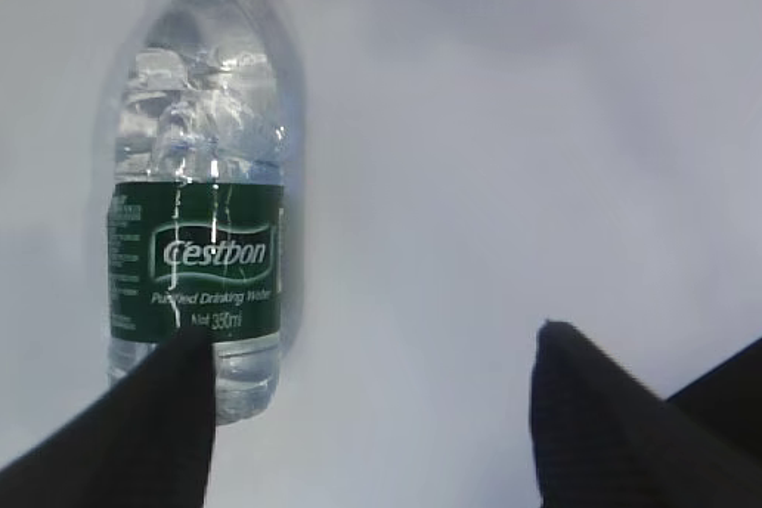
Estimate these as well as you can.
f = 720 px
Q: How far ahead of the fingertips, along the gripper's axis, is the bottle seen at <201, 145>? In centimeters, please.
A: Looks like 13.4 centimeters.
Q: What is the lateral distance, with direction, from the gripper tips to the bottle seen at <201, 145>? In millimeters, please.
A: Around 58 millimeters to the left.
